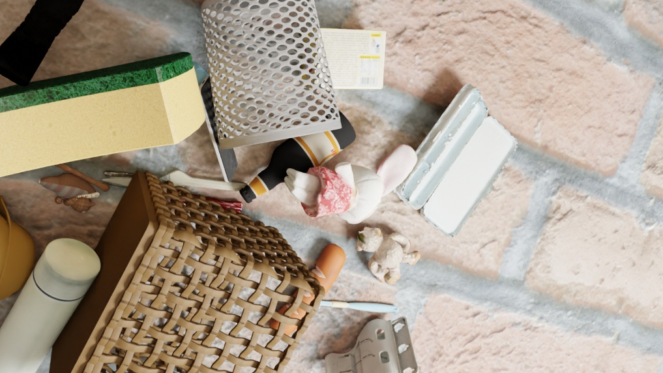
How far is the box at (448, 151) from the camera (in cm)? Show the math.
Endpoints: (479, 91), (400, 199)
Real size ≈ 21.4 cm
Size in the image = √((479 − 400)² + (199 − 91)²) = 134 px
Focal length ≈ 600 px
Depth = focal length × real size ÷ size in the image = 600 × 21.4 ÷ 134 = 95.8 cm
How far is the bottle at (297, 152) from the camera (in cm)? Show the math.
Endpoints: (239, 190), (355, 130)
Real size ≈ 18.5 cm
Size in the image = √((355 − 239)² + (190 − 130)²) = 131 px
Depth = focal length × real size ÷ size in the image = 600 × 18.5 ÷ 131 = 84.7 cm
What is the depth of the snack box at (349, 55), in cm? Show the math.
Endpoints: (321, 37), (386, 37)
Real size ≈ 9.1 cm
Size in the image = 386 − 321 = 65 px
Depth = focal length × real size ÷ size in the image = 600 × 9.1 ÷ 65 = 84.0 cm
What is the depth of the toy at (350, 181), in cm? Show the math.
Endpoints: (285, 185), (417, 157)
Real size ≈ 18.8 cm
Size in the image = √((417 − 285)² + (185 − 157)²) = 135 px
Depth = focal length × real size ÷ size in the image = 600 × 18.8 ÷ 135 = 83.6 cm
